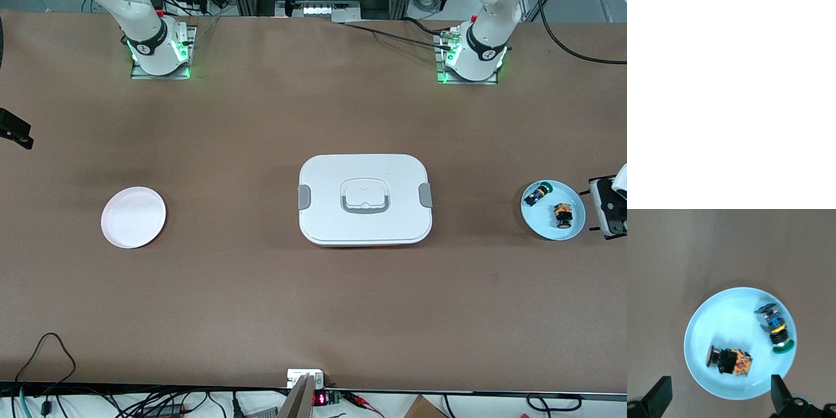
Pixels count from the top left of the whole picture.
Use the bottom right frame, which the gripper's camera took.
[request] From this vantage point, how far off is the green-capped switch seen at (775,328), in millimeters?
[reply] 259 millimeters.
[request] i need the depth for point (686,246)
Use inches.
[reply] 10.4 inches.
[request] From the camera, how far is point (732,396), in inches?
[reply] 10.5 inches.
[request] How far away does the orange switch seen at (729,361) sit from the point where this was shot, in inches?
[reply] 10.1 inches.
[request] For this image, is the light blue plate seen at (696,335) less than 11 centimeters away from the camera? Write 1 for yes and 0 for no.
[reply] 0
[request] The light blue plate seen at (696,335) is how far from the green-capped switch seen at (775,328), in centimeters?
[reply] 12.4 centimeters.
